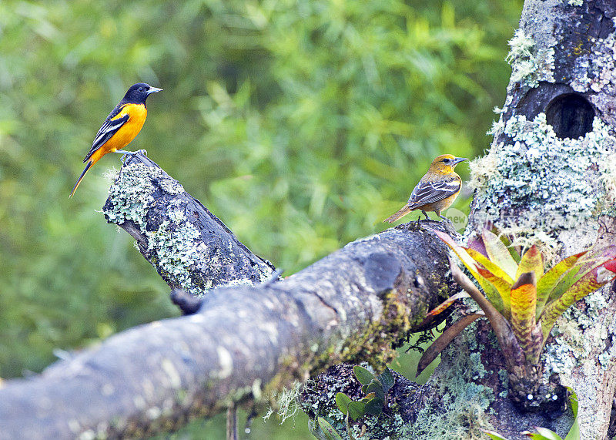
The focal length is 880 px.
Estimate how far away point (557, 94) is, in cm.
86.1
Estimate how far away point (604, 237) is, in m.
0.85
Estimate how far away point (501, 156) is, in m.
0.87
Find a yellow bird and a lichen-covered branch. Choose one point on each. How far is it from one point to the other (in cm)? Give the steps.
Yellow bird: pixel (434, 189), depth ≈ 104.9 cm
Lichen-covered branch: pixel (179, 232), depth ≈ 90.2 cm
Difference in the image plane ≈ 28.9 cm
Depth difference = 104.9 − 90.2 = 14.7 cm
Straight-line distance = √(difference in the image plane² + depth difference²) = √(28.9² + 14.7²) = 32.4 cm
